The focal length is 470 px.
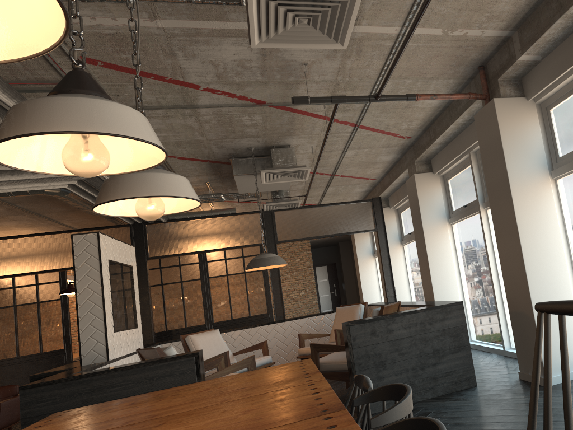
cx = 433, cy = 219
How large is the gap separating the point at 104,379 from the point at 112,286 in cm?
173

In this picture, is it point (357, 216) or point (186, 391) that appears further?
point (357, 216)

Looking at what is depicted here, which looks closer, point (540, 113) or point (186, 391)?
point (186, 391)

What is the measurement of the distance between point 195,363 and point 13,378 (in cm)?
624

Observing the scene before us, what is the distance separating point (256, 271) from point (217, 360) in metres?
4.09

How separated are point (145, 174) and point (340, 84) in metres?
3.10

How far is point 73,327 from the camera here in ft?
35.7

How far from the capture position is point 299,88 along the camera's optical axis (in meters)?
4.48

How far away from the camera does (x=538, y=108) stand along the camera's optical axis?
4.59m

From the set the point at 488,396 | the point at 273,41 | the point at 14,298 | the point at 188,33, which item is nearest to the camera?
the point at 273,41

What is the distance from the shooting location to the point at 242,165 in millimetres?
6234

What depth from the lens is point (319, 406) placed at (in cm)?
140

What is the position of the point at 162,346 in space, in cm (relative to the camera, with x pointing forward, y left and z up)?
(667, 389, -182)

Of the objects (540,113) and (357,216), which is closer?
(540,113)

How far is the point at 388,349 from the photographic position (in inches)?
169

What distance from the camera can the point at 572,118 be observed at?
13.9 ft

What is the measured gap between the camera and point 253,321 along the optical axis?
28.7ft

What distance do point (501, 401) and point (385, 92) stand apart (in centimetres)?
323

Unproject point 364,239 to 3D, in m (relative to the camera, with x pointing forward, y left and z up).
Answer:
(12.26, 1.85, -0.53)

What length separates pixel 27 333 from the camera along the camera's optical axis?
25.0 feet

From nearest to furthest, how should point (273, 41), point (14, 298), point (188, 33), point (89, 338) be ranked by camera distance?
1. point (273, 41)
2. point (188, 33)
3. point (89, 338)
4. point (14, 298)

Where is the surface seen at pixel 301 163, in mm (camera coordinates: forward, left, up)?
(6987, 1996, 847)

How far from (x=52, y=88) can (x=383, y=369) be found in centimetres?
359
